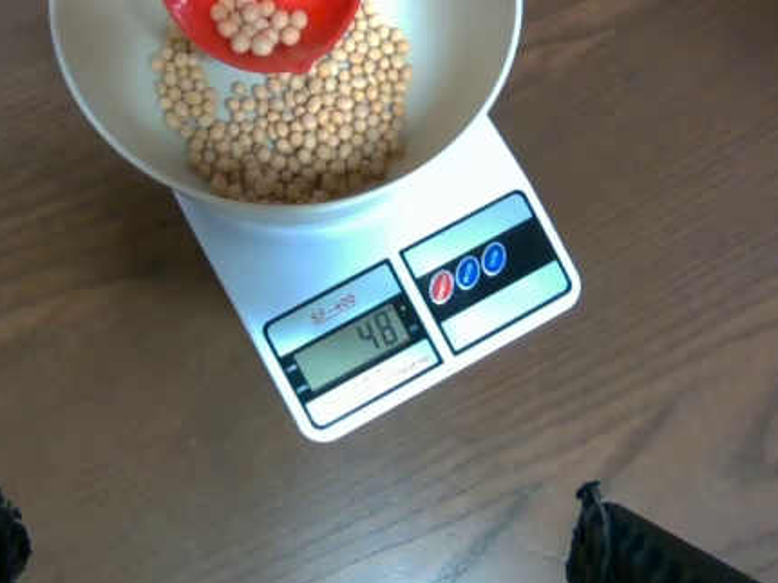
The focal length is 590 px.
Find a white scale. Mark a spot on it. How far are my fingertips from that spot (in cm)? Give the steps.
Where the fingertips would meet: pixel (297, 535), depth: about 9.5 cm
White scale: pixel (379, 301), depth: about 27.3 cm
Forward = object depth - fingertip depth = 27.3 - 9.5 = 17.8 cm
Right of the fingertips: about 3.6 cm
Down from the fingertips: about -4.6 cm
Total distance = sqrt(forward^2 + right^2 + down^2) = sqrt(17.8^2 + 3.6^2 + (-4.6)^2) = 18.7 cm
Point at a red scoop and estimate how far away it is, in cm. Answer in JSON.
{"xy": [214, 42], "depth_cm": 24.5}
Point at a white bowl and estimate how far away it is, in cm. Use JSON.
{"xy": [105, 29], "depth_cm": 22.4}
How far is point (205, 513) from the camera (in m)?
0.276
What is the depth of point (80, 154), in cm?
30.4
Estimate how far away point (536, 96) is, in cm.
30.9
